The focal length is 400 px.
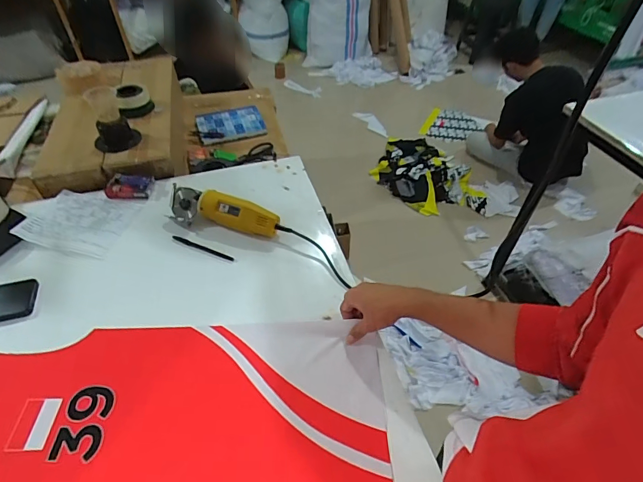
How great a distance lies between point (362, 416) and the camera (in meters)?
0.572

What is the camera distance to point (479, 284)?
1.671 metres

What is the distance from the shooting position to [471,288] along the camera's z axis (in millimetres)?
1667

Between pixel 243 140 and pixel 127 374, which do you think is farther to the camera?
pixel 243 140

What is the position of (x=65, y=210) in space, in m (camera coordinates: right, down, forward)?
(-0.568, -0.067, 0.877)

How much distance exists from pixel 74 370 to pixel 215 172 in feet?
1.702

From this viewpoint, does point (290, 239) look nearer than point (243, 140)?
Yes

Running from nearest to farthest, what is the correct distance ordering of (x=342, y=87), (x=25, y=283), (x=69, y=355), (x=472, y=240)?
1. (x=69, y=355)
2. (x=25, y=283)
3. (x=472, y=240)
4. (x=342, y=87)

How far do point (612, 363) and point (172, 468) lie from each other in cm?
53.5

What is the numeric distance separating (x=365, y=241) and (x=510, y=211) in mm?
742

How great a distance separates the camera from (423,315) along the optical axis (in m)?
0.549

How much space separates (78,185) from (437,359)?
1240mm

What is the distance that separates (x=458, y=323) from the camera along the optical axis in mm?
528

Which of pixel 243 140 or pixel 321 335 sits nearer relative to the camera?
pixel 321 335

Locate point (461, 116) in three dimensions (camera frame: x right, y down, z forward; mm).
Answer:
(814, -725, 2308)

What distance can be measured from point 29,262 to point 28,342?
0.595 feet

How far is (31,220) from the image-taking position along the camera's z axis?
0.837 metres

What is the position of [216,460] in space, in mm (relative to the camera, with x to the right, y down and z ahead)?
(-145, 301, 542)

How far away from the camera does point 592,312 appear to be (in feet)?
1.217

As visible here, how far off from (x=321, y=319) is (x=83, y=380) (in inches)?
14.99

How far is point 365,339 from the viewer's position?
64.7 cm

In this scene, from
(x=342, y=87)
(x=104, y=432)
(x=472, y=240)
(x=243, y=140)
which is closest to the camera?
(x=104, y=432)

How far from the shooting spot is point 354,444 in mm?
547
